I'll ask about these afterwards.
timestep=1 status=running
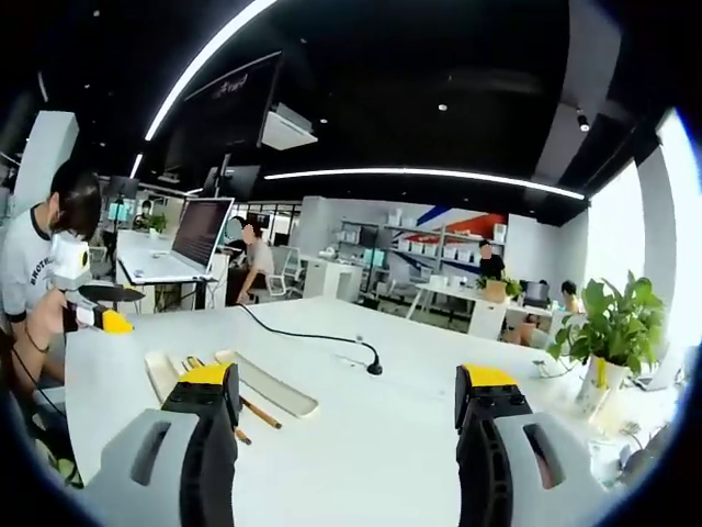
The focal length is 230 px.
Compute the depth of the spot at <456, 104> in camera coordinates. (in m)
2.02 m
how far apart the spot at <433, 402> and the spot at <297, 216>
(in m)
6.10 m
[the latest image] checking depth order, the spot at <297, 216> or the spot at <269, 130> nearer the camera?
the spot at <269, 130>
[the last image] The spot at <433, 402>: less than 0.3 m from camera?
no
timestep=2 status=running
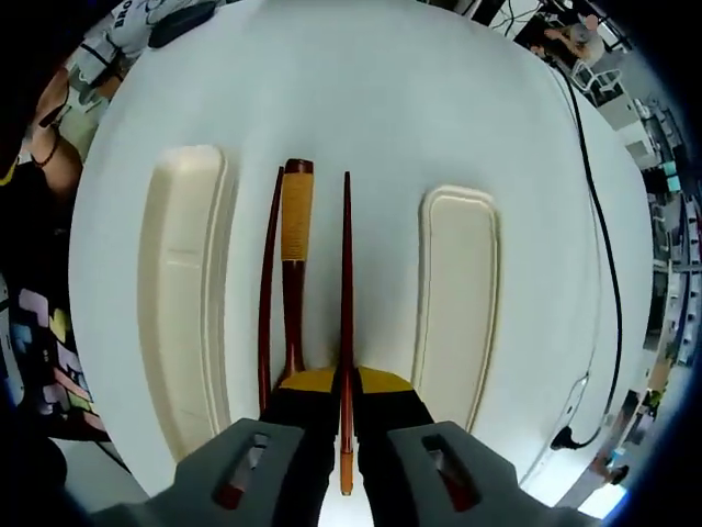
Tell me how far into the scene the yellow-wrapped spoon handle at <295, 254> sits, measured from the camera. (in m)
0.11 m
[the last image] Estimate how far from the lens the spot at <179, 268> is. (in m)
0.11 m
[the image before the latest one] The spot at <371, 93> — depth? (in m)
2.22 m
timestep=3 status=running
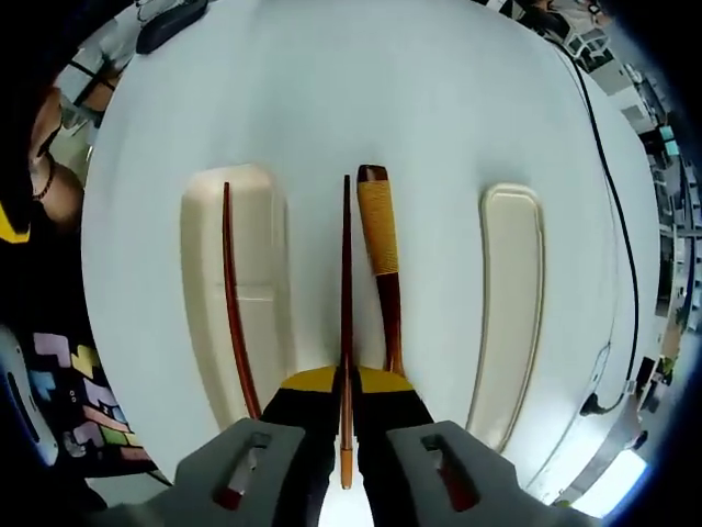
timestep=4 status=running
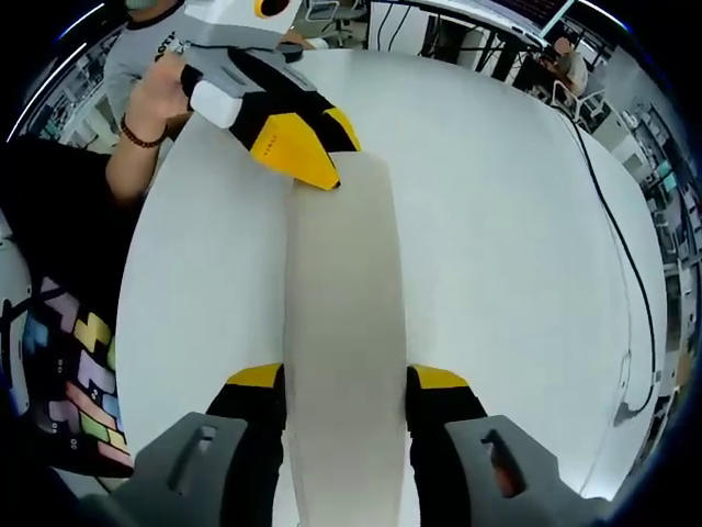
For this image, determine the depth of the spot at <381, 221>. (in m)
0.11 m
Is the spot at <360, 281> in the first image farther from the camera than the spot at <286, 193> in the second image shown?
yes
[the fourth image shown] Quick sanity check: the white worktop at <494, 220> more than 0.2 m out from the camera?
no
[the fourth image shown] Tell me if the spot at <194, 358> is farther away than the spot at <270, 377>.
yes
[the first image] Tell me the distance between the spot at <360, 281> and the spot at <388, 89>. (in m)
3.29 m
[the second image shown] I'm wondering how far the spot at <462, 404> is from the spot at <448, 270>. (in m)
0.10 m
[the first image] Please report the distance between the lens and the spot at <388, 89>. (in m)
2.08 m
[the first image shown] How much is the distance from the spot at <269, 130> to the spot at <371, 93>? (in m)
1.48 m
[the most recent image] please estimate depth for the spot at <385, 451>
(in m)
0.08 m
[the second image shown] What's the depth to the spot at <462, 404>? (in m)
0.12 m
